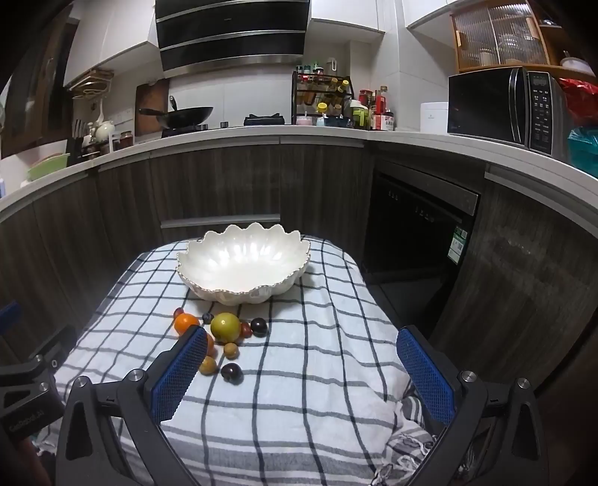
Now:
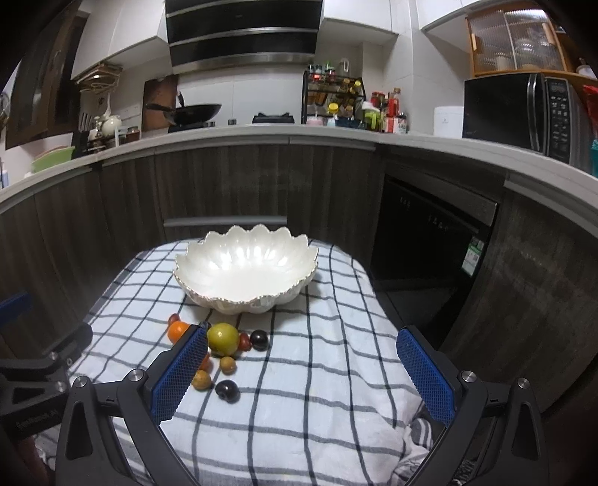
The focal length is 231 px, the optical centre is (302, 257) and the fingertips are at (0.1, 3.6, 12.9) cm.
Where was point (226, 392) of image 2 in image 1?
[231, 374]
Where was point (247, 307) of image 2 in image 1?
[247, 298]
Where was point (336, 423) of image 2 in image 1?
[332, 398]
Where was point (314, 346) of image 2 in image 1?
[309, 331]
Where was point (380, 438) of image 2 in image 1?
[373, 410]
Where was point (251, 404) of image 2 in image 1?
[254, 385]
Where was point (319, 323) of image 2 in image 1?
[313, 310]
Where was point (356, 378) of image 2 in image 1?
[348, 357]
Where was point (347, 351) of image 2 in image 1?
[339, 334]
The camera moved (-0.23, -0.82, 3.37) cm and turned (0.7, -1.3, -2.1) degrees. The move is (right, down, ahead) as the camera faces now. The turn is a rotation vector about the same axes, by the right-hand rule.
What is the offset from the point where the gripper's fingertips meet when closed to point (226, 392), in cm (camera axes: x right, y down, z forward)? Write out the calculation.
In image 1: (231, 374)
Lens distortion: too large to triangulate
Estimated depth ≈ 22.6 cm
Right of the camera ≈ -8.8 cm
Down from the camera ≈ 15.7 cm
Offset = (right, down, depth) - fingertips = (-8.8, 15.7, 22.6) - (0.1, 3.6, 12.9) = (-8.9, 12.1, 9.7) cm
Between the fingers? no
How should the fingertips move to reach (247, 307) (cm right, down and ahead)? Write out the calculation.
In image 1: (247, 298)
Lens distortion: small
With the camera's turn undone = (247, 298) rotated by (-0.7, 1.3, 2.1) degrees = (251, 299)
Disparity in y = 299 - 307 = -8 px, too small to triangulate
Estimated depth ≈ 33.2 cm
Right of the camera ≈ -8.1 cm
Down from the camera ≈ 7.4 cm
Offset = (right, down, depth) - fingertips = (-8.1, 7.4, 33.2) - (0.1, 3.6, 12.9) = (-8.2, 3.8, 20.3) cm
Between the fingers? no
